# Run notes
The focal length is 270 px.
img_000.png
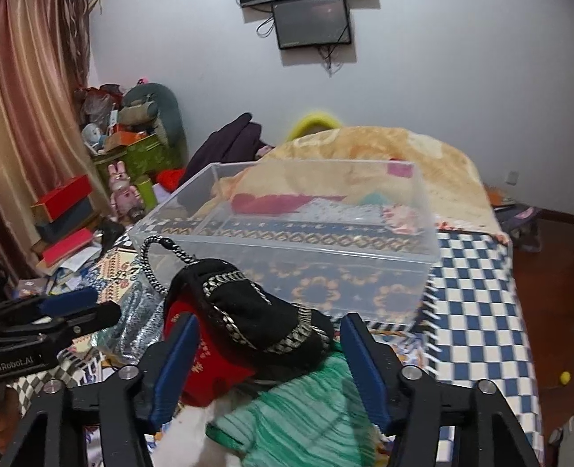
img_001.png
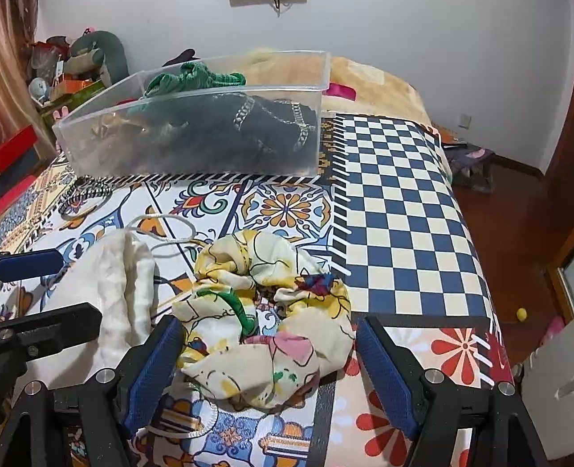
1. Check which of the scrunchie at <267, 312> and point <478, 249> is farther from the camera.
point <478, 249>
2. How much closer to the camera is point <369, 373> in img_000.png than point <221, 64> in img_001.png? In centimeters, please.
19.9 centimeters
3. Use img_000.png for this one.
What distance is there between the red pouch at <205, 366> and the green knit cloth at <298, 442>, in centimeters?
approximately 6.9 centimeters
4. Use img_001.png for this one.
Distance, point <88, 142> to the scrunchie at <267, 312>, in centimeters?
approximately 22.4 centimeters
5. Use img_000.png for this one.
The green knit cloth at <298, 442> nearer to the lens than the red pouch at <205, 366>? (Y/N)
Y
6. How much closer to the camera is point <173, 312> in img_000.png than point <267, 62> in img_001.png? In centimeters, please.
10.3 centimeters
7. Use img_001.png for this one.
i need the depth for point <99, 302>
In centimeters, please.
approximately 10.9 centimeters
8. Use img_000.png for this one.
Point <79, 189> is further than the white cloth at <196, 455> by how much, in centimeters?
approximately 83.4 centimeters
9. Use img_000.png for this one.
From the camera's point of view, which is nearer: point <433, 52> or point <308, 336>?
point <308, 336>
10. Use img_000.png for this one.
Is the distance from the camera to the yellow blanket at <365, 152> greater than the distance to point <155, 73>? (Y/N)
N
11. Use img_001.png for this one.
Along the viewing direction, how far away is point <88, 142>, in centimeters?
approximately 19.7 centimeters
